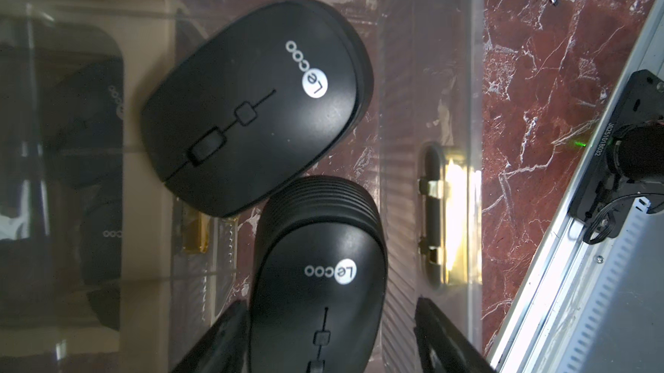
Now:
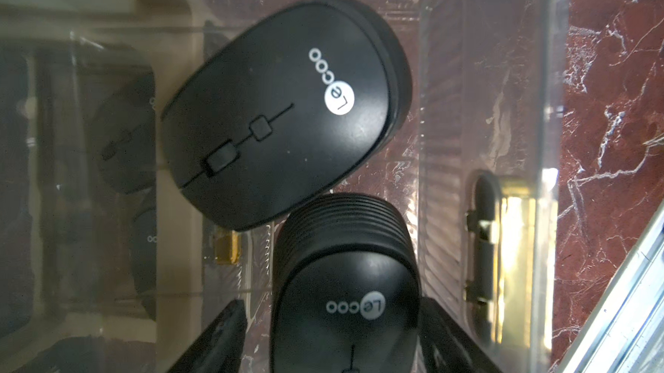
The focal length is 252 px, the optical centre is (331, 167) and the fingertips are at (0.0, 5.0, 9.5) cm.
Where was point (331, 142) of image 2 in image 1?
[310, 123]
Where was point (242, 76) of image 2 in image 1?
[227, 64]
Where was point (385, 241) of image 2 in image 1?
[357, 215]
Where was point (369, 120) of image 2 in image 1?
[341, 102]
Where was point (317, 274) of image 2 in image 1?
[297, 241]
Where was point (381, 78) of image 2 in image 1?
[349, 66]
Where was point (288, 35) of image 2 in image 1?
[267, 28]
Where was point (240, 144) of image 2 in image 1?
[227, 130]
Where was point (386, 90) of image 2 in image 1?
[353, 76]
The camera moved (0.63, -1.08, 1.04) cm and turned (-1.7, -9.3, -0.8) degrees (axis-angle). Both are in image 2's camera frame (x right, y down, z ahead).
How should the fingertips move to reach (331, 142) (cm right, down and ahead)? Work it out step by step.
Match in image 1: (310, 123)
Lens distortion: small
Without the rotation = (310, 123) rotated by (1.7, 9.3, 0.8) degrees = (352, 115)
Disparity in y = 115 − 142 = -27 px
Pixels from centre = 115 − 167 = -52 px
Depth = (focal length × move down − pixels from centre × move ahead) ÷ disparity = (252 × (-1.08) − (-52) × 1.04) ÷ (-27) = (-272.16 − (-54.08)) ÷ (-27) = -218.08 ÷ (-27) = 8.1 cm
Right of the camera = (x − centre x) × depth ÷ focal length = (331 − 331) × 8.1 ÷ 252 = 0.0 cm
Down from the camera = (y − centre y) × depth ÷ focal length = (142 − 167) × 8.1 ÷ 252 = -0.8 cm
From the fingertips = (right, down, depth) − fingertips = (0.0, -0.8, 8.1) − (0.0, 5.0, 9.5) = (0.0, -5.8, -1.4) cm
Is that point where the fingertips would close? no
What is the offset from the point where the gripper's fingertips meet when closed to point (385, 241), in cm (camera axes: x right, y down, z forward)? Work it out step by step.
Match in image 1: (357, 215)
Lens distortion: small
Without the rotation = (357, 215) rotated by (1.7, 9.3, 0.8) degrees = (399, 209)
Disparity in y = 209 − 241 = -32 px
Pixels from centre = 209 − 167 = 42 px
Depth = (focal length × move down − pixels from centre × move ahead) ÷ disparity = (252 × (-1.08) − 42 × 1.04) ÷ (-32) = (-272.16 − 43.68) ÷ (-32) = -315.84 ÷ (-32) = 9.9 cm
Right of the camera ≈ 2.1 cm
Down from the camera ≈ 2.7 cm
From the fingertips = (right, down, depth) − fingertips = (2.1, 2.7, 9.9) − (0.0, 5.0, 9.5) = (2.1, -2.3, 0.4) cm
Is that point where the fingertips would close? no
